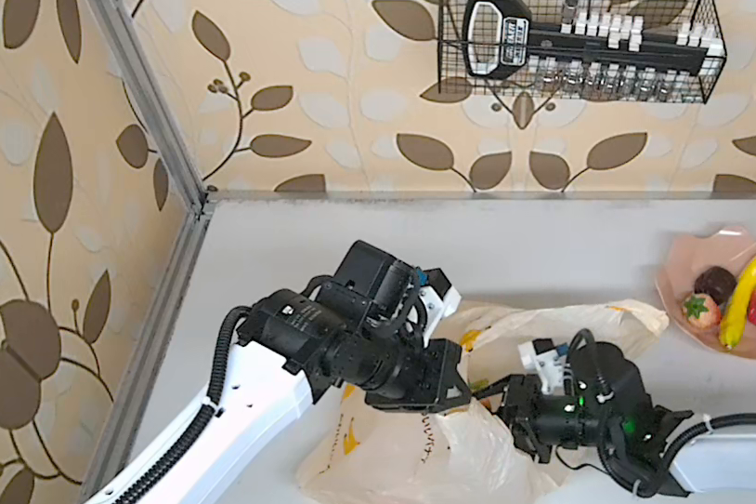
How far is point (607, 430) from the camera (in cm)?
70.8
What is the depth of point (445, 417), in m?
0.693
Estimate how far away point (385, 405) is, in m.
0.679
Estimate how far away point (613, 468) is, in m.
0.711
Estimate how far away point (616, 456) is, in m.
0.709
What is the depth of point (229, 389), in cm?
48.9
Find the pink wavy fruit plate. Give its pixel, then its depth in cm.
(682, 258), 109.4 cm
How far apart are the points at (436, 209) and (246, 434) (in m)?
0.774
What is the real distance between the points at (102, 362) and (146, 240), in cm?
20.1
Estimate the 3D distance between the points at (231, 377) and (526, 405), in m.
0.363
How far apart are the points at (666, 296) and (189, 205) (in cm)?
86.1
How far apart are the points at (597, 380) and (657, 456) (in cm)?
9.2
